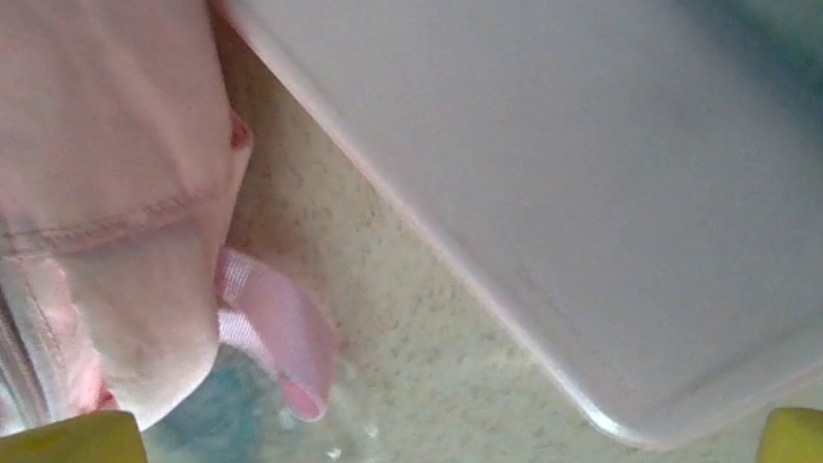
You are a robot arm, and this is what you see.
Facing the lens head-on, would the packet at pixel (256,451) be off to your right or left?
right

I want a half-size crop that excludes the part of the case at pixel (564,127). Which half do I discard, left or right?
right

